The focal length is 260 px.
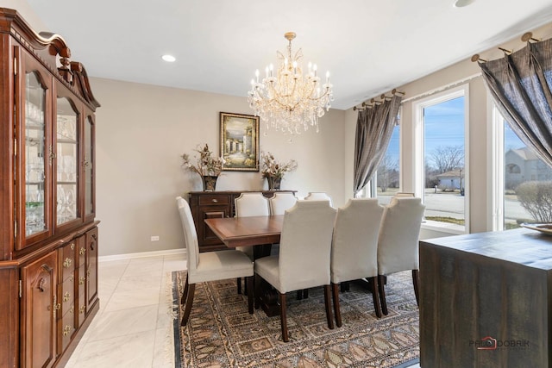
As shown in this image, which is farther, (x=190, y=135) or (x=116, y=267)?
(x=190, y=135)

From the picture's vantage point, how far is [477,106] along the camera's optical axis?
310 cm

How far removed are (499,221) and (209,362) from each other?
3.32 m

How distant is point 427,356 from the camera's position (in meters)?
1.09

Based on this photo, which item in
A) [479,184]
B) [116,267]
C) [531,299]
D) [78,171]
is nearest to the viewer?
[531,299]

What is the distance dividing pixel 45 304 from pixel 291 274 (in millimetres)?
1530

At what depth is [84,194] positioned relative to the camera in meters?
2.14

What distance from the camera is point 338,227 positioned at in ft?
7.12

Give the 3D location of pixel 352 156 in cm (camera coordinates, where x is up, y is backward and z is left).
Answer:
(58, -538, -160)

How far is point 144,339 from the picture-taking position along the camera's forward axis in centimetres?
200

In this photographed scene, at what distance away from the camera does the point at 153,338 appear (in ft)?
6.59

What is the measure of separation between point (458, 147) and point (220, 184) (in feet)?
11.9

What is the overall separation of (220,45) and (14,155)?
7.60ft

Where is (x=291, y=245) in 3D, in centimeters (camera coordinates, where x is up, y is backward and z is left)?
(-48, -200, -12)

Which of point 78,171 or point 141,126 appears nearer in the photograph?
point 78,171

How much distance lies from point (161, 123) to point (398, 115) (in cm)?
391

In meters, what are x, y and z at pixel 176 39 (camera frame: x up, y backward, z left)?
(1.57, -2.79, 1.08)

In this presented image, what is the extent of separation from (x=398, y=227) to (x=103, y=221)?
13.4ft

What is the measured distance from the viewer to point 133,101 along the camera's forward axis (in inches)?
160

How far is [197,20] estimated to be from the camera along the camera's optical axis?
2.45m

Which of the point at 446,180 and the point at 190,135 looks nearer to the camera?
the point at 446,180

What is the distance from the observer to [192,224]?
230cm

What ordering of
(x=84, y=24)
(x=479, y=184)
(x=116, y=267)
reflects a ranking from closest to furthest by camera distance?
(x=84, y=24), (x=479, y=184), (x=116, y=267)
